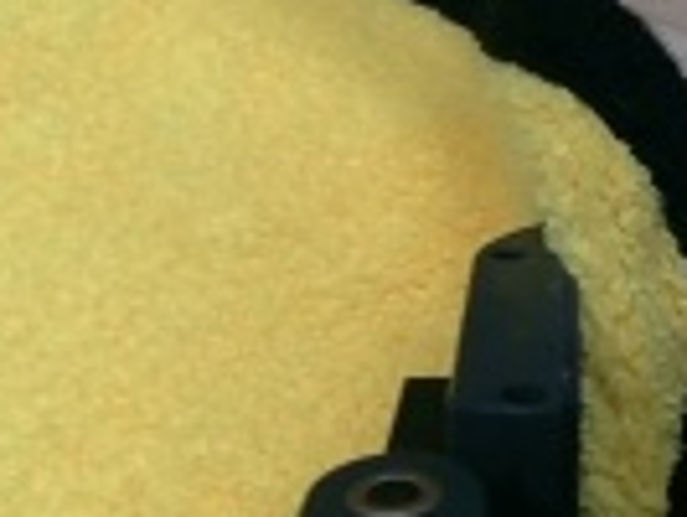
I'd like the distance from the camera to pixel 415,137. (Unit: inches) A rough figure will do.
4 in
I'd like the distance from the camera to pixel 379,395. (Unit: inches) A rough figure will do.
4 in
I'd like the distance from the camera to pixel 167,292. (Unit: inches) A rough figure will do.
4 in
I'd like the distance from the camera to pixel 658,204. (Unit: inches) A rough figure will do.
4 in
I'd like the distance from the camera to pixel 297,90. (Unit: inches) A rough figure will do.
5 in
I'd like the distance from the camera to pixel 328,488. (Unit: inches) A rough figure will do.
3 in
